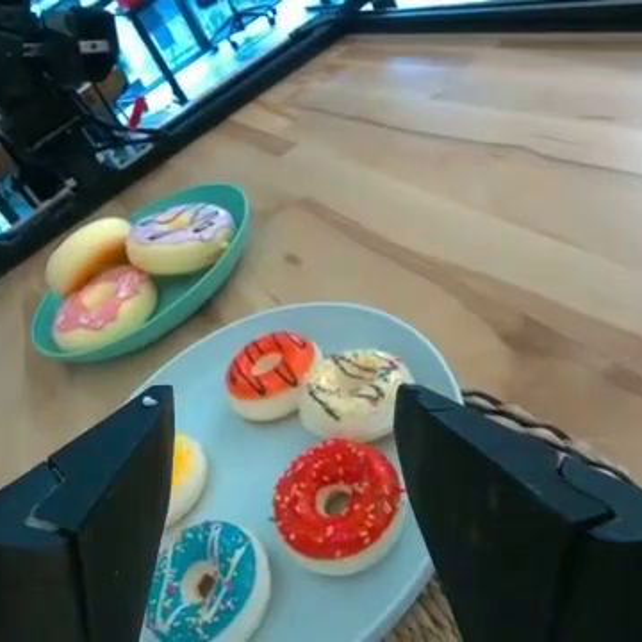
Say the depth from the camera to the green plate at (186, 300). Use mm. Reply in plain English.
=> The z-distance from the camera to the green plate at (186, 300) is 376 mm.
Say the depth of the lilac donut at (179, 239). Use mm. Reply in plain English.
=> The z-distance from the camera to the lilac donut at (179, 239) is 408 mm.
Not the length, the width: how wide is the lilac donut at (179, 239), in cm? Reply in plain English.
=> The lilac donut at (179, 239) measures 7.6 cm across.
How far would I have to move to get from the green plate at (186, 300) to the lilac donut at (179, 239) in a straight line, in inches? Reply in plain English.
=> The lilac donut at (179, 239) lies at a distance from the green plate at (186, 300) of about 2.1 in.
